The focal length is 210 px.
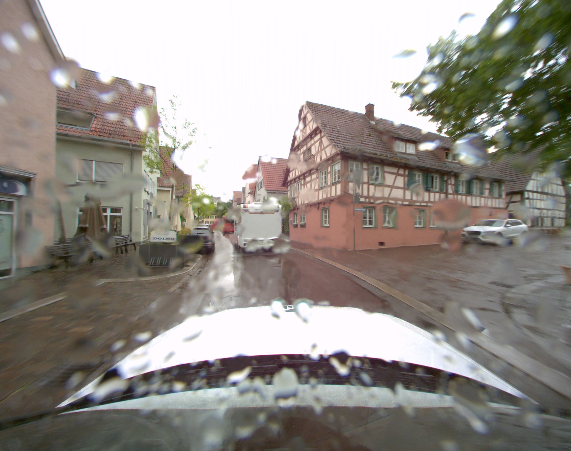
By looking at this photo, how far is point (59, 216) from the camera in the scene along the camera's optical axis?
7.43 metres

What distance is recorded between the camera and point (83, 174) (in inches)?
509

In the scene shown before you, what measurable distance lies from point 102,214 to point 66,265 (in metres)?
2.70

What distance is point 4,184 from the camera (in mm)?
5723

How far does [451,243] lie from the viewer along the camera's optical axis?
577 inches

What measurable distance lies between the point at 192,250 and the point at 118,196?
7359 millimetres

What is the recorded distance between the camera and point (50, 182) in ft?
22.8

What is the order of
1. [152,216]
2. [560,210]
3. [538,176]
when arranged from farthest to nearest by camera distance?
[560,210], [152,216], [538,176]

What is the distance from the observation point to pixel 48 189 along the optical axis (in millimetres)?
6873

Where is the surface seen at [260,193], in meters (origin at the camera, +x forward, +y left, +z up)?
(31.11, 4.16, 4.39)

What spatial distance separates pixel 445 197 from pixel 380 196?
579cm

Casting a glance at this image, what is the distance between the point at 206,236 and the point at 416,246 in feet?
40.8

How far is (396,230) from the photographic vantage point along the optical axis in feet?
43.8

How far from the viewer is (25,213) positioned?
246 inches

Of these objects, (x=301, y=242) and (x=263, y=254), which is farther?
(x=301, y=242)

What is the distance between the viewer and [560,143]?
3.52m

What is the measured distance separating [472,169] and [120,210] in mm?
27539

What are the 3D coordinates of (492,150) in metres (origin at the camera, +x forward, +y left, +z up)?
(5.08, -4.83, 1.73)

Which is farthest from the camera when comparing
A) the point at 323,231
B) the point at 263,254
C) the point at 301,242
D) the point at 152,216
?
the point at 152,216

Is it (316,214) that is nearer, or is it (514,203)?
(316,214)

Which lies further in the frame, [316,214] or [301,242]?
[301,242]

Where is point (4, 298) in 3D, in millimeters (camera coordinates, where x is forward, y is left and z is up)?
(5849, 7802, -2002)

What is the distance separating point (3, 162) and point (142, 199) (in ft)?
30.5
